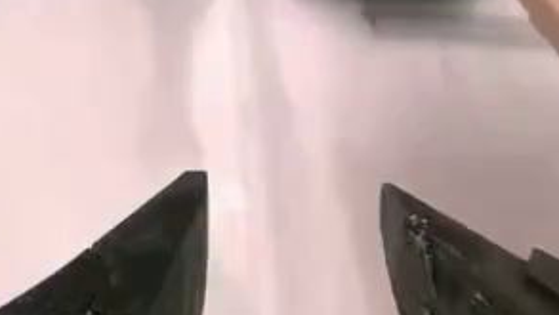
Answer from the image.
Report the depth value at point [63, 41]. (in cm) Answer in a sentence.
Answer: The distance between the lens and point [63, 41] is 41.8 centimetres.
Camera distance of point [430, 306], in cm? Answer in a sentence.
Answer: Point [430, 306] has a depth from the camera of 8.9 centimetres.
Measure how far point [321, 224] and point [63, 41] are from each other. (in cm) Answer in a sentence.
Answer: The segment joining point [321, 224] and point [63, 41] has a length of 22.4 centimetres.
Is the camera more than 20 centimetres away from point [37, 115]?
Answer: Yes
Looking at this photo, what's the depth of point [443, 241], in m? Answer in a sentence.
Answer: In this image, the depth of point [443, 241] is roughly 0.083 metres.
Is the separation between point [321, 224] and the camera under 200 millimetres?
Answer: No
